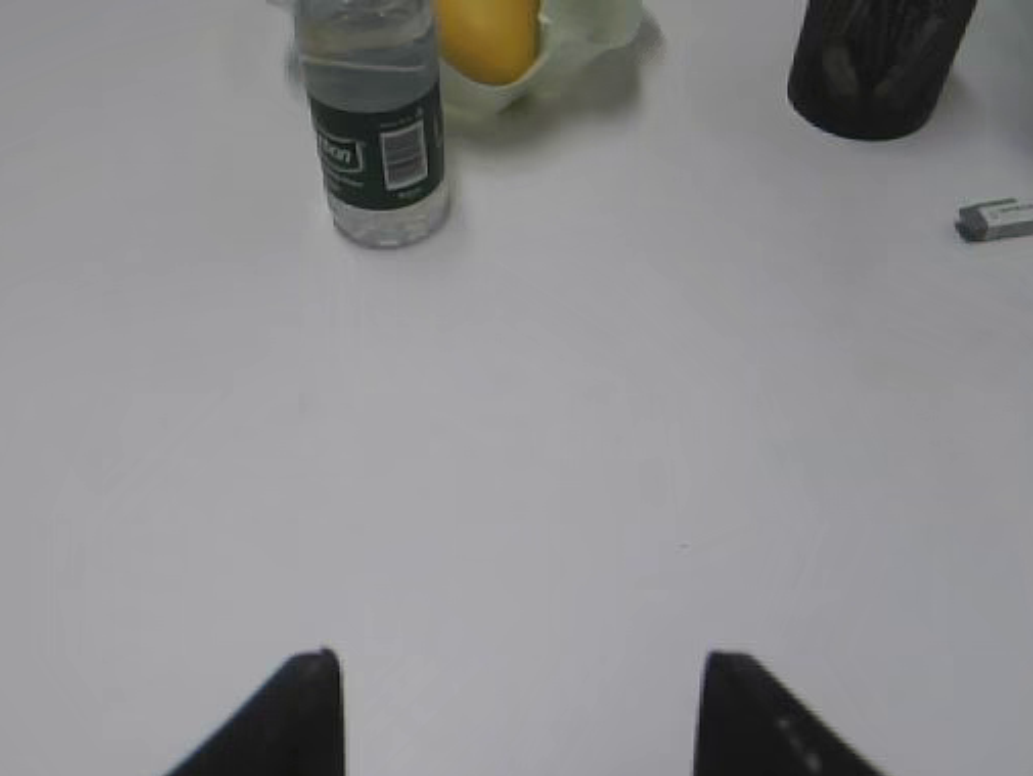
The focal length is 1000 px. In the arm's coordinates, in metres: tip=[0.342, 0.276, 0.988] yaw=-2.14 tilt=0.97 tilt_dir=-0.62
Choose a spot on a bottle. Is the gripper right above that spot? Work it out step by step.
Bottle: pixel (369, 60)
Going straight down, the gripper lands: below the picture
Gap right in the picture ≈ -0.048 m
Gap up in the picture ≈ 0.310 m
Picture right, in the arm's axes = (cos(yaw), sin(yaw)) = (cos(-2.14), sin(-2.14)) = (-0.539, -0.842)
Picture up, in the arm's axes = (-sin(yaw), cos(yaw)) = (0.842, -0.539)
Move = gap right * picture right + gap up * picture up = -0.048 * (-0.539, -0.842) + 0.310 * (0.842, -0.539) = (0.287, -0.127) m
Goal = tip + move = (0.342, 0.276) + (0.287, -0.127) = (0.629, 0.149) m
Length of the move = sqrt(0.287^2 + (-0.127)^2) = 0.314 m
Lined up (within 0.02 m)? 0.314 >= 0.02, so no
